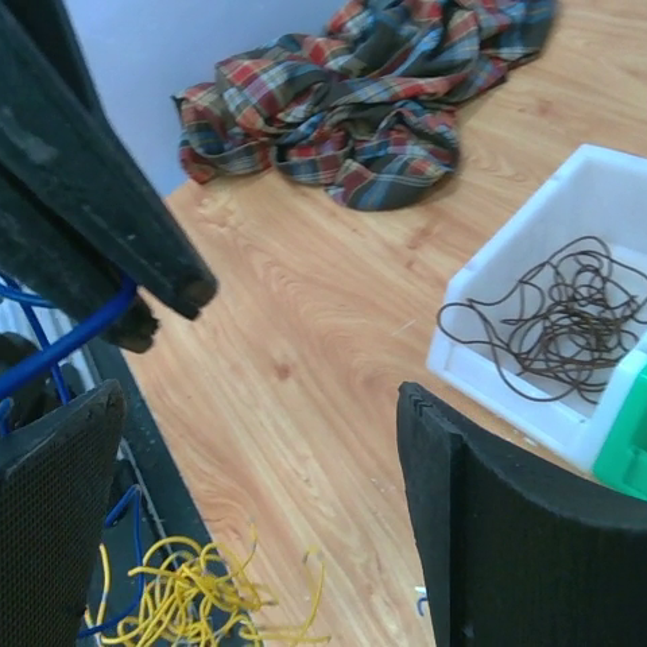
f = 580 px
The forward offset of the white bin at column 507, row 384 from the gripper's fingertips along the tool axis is 4.5 inches.
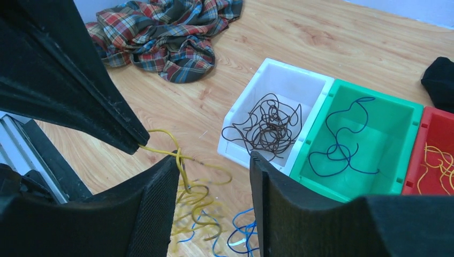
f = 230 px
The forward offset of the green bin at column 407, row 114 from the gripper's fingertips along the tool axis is 5.7 inches.
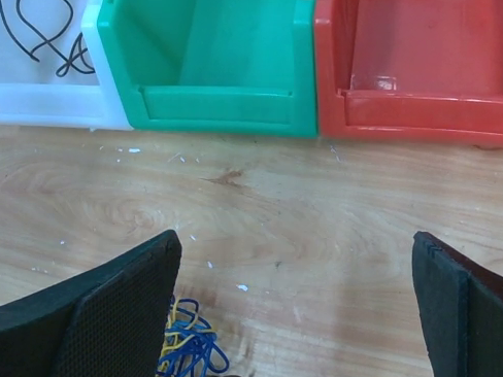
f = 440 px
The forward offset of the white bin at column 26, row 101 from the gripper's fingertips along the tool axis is 5.7 inches.
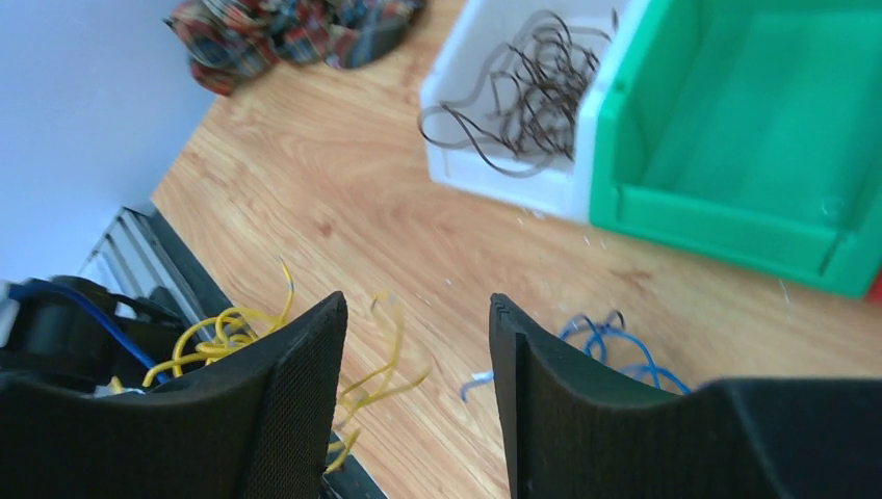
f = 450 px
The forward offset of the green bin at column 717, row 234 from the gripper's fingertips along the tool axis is 2.4 inches.
